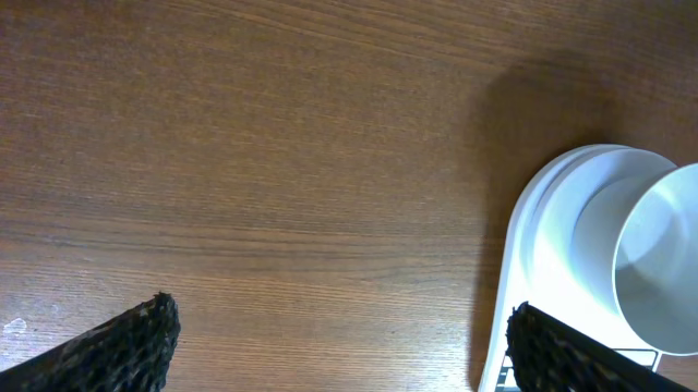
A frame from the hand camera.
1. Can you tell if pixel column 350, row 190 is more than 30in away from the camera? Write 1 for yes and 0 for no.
0
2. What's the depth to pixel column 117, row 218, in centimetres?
23.7cm
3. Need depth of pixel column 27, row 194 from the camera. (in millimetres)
227mm
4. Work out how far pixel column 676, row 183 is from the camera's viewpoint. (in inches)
9.4in
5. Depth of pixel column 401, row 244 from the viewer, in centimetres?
27.1cm
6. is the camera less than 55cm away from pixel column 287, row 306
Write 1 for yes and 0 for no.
1
